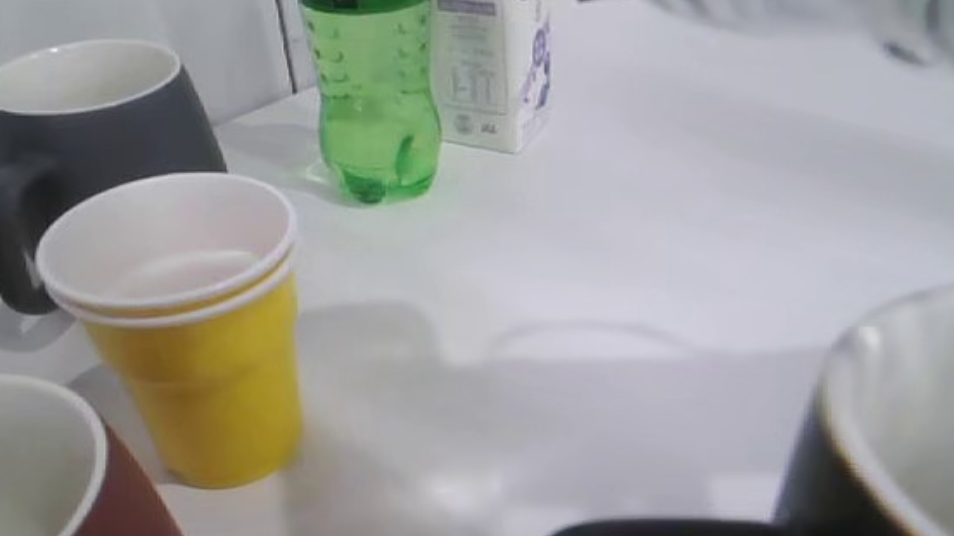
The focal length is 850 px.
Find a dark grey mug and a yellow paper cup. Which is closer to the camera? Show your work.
Dark grey mug: pixel (75, 142), depth ≈ 32.0 cm
Yellow paper cup: pixel (189, 331), depth ≈ 23.0 cm
Compare the depths: 23.0 < 32.0
Answer: yellow paper cup
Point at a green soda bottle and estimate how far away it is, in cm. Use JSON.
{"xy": [370, 89], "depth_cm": 38.9}
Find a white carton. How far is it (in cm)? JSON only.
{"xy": [491, 64], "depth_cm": 43.8}
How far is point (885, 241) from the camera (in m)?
0.384
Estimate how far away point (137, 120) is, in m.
0.326
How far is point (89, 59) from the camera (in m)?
0.371
